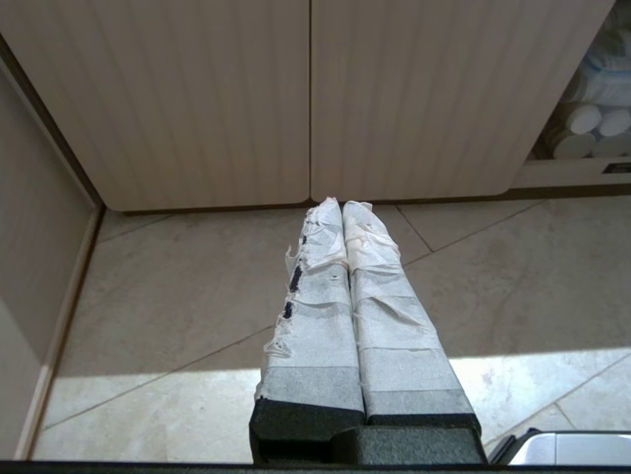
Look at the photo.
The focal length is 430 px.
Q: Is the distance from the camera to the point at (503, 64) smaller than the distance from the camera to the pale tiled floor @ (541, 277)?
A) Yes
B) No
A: A
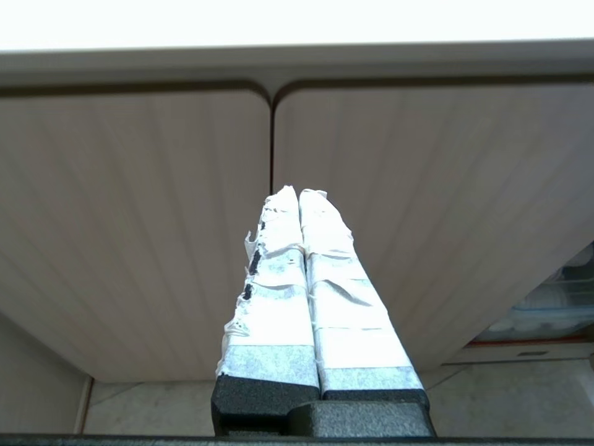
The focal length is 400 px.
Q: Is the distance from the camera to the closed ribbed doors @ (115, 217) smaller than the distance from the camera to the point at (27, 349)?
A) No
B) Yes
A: B
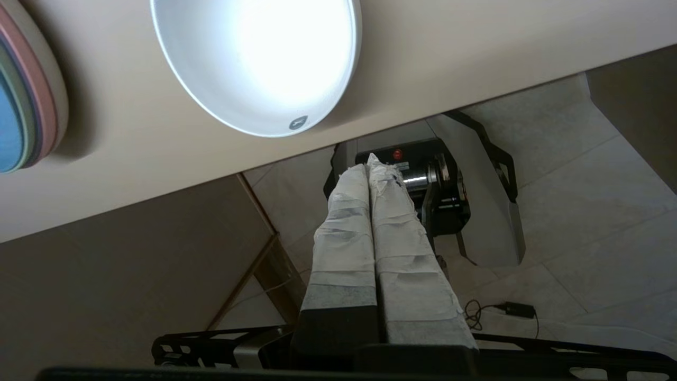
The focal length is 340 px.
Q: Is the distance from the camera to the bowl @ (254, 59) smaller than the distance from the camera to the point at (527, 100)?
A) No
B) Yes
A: B
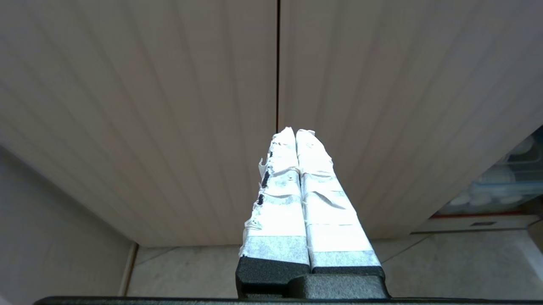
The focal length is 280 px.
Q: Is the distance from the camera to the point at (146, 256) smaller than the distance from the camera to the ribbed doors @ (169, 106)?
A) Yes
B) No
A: B
